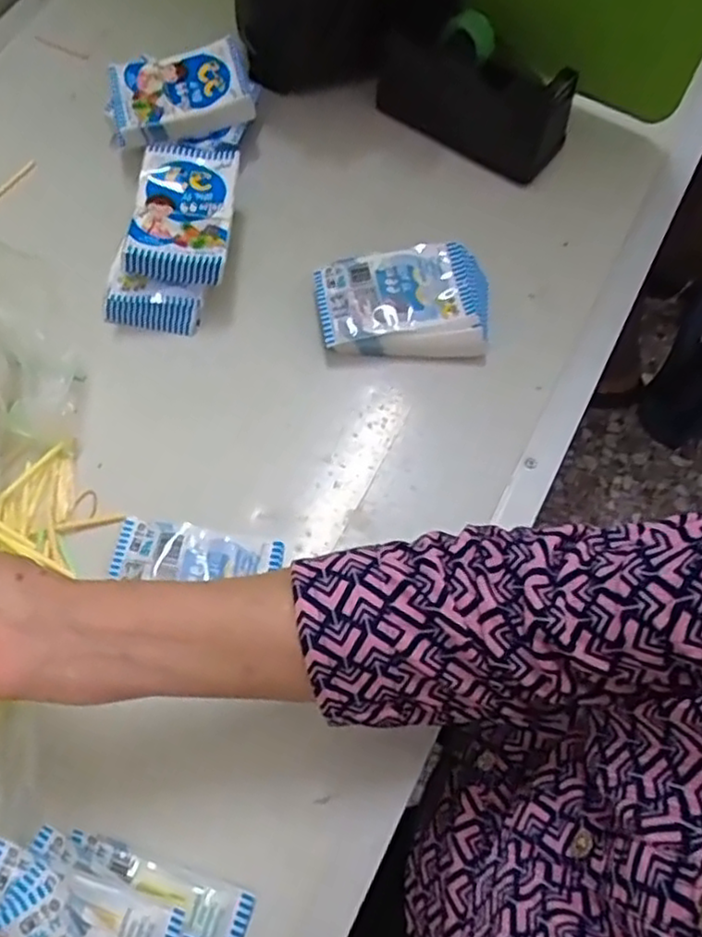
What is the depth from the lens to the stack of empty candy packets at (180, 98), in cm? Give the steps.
Edges: (108, 118), (254, 83)
Real size across the view: about 12.0 cm
Size in pixels = sqrt((254 - 108)^2 + (118 - 83)^2) = 150 px
Focal length: about 700 px
Distance = focal length * real size / size in pixels = 700 * 12.0 / 150 = 56.0 cm
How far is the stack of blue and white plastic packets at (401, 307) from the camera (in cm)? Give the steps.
Edges: (315, 300), (489, 300)
Real size across the view: about 12.5 cm
Size in pixels = 489 - 315 = 174 px
Distance = focal length * real size / size in pixels = 700 * 12.5 / 174 = 50.3 cm
